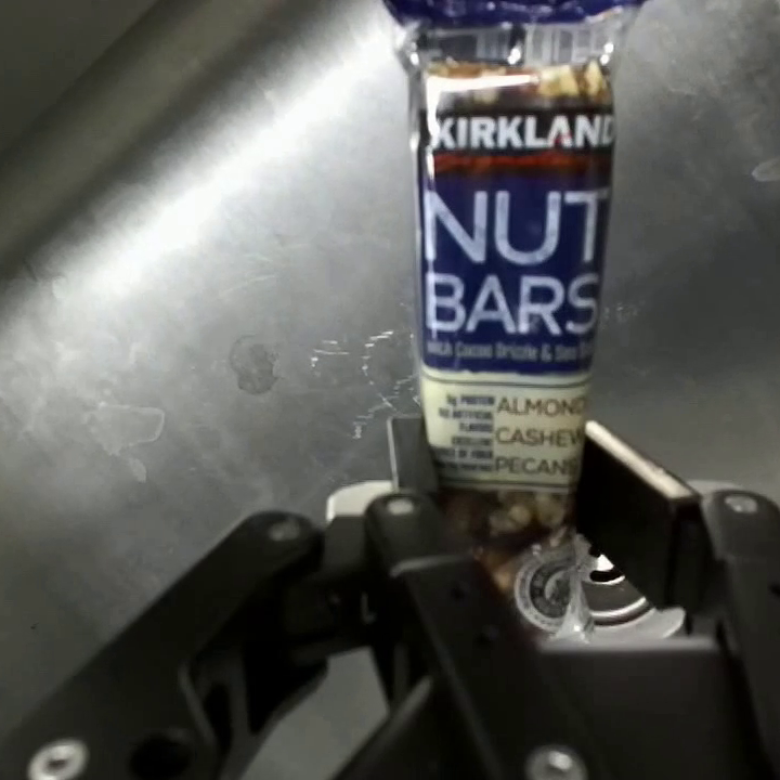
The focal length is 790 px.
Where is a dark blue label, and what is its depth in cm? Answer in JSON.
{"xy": [517, 196], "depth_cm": 12.5}
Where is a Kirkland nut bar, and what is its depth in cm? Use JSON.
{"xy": [511, 61], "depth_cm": 11.9}
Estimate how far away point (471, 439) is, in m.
0.144
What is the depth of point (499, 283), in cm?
13.1
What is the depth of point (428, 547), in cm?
11.2
